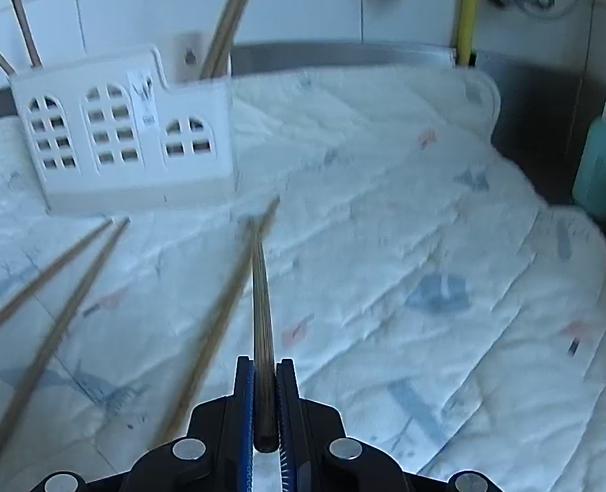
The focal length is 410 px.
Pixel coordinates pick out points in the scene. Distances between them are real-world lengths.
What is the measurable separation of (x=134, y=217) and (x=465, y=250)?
0.271 m

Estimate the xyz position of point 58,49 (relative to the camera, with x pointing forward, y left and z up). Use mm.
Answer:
(408, 299, 256)

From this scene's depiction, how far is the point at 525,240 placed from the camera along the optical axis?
29.8 cm

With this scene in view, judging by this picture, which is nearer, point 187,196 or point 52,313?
point 52,313

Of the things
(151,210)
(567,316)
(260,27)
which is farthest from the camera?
(260,27)

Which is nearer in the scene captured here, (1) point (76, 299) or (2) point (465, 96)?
(1) point (76, 299)

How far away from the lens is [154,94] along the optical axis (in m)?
0.291

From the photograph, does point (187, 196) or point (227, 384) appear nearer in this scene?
point (227, 384)

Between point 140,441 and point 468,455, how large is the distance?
0.157 meters

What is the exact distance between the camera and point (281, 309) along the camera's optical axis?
24.5 cm

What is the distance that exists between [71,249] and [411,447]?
0.936ft

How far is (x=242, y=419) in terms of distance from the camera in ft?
0.281

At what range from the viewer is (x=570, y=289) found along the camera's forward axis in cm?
25.0

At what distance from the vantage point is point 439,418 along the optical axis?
0.182m

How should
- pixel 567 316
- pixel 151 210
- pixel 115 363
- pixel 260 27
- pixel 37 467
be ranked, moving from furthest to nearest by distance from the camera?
pixel 260 27 → pixel 151 210 → pixel 567 316 → pixel 115 363 → pixel 37 467

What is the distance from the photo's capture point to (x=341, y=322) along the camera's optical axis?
0.238 metres

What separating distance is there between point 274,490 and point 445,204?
278 millimetres

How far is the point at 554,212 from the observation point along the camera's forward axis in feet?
1.023

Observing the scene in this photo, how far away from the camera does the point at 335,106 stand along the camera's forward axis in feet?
1.450

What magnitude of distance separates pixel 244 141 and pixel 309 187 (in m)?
0.128

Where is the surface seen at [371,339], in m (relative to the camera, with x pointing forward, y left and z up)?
(0.226, -0.040, -0.052)

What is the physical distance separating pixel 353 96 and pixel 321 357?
1.053ft

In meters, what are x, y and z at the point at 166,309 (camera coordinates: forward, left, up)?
(0.245, 0.085, -0.039)
